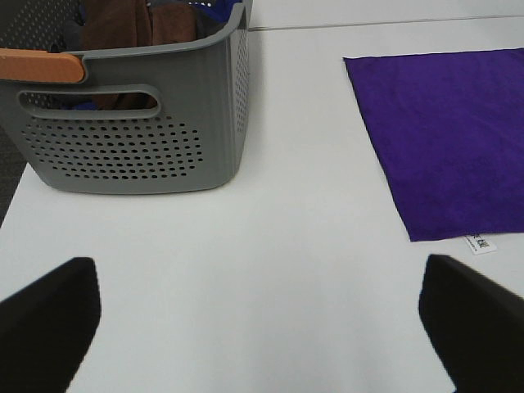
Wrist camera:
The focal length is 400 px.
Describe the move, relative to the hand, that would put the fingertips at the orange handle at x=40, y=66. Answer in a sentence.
I can touch the orange handle at x=40, y=66 with my fingertips by moving 16.4 cm left, 4.2 cm up and 22.1 cm forward.
